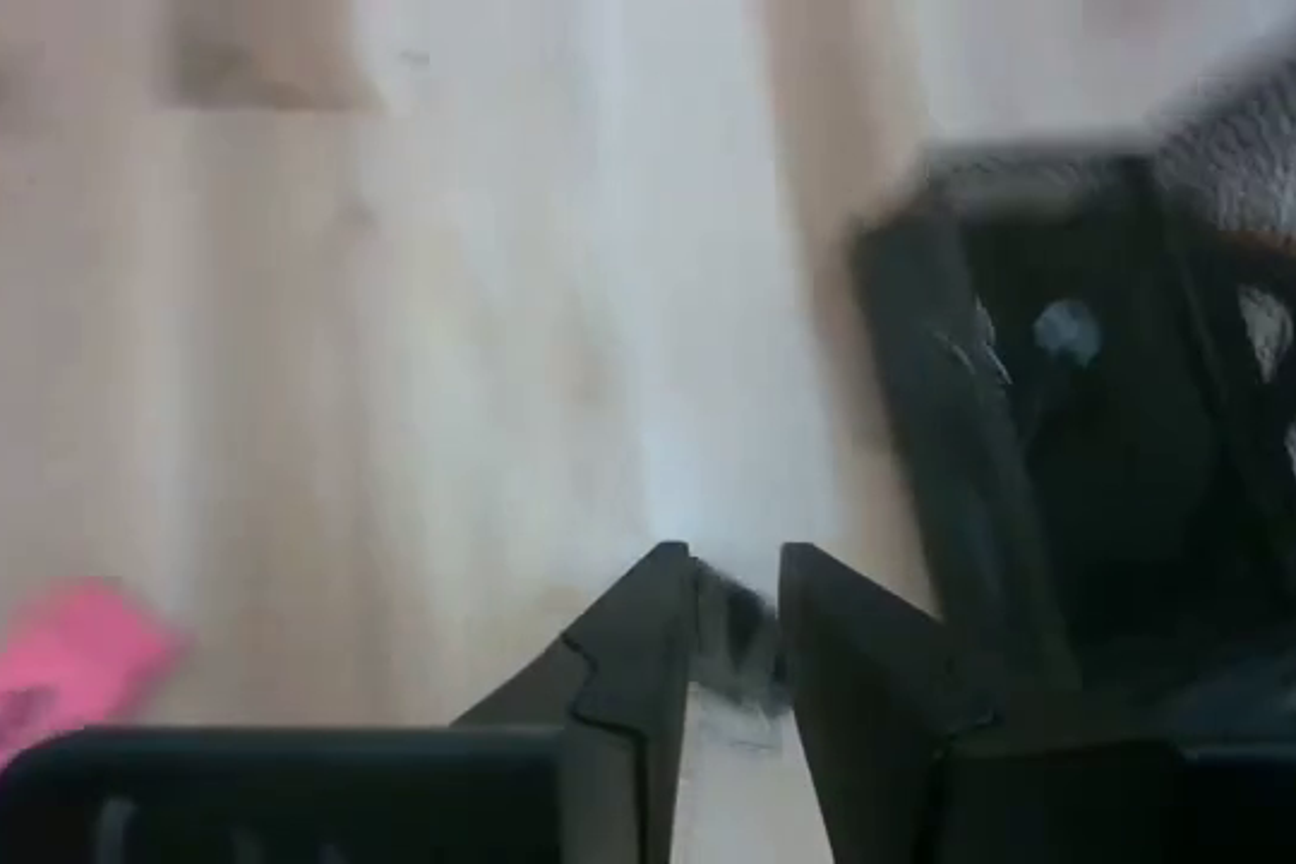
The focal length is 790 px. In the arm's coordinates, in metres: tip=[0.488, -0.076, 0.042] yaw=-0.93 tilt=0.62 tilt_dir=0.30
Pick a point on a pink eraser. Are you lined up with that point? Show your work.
Pink eraser: pixel (80, 661)
Where the gripper would land if lowered straight down: (651, 580)
Gap right in the image ≈ -0.099 m
Gap up in the image ≈ -0.015 m
Image right, in the arm's axes = (cos(yaw), sin(yaw)) = (cos(-0.93), sin(-0.93)) = (0.598, -0.802)
Image up, in the arm's axes = (-sin(yaw), cos(yaw)) = (0.802, 0.598)
Move = gap right × image right + gap up × image up = -0.099 × (0.598, -0.802) + (-0.015) × (0.802, 0.598) = (-0.071, 0.070) m
Target = tip + move = (0.488, -0.076) + (-0.071, 0.070) = (0.417, -0.006) m
Length of the move = √((-0.071)² + 0.070²) = 0.100 m
Lined up (within 0.02 m)? 0.100 ≥ 0.02, so no
